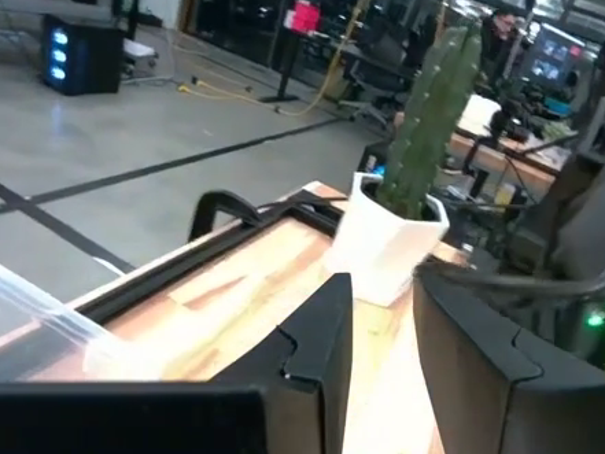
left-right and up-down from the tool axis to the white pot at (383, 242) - 3 cm right, 16 cm down.
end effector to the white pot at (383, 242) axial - 42 cm.
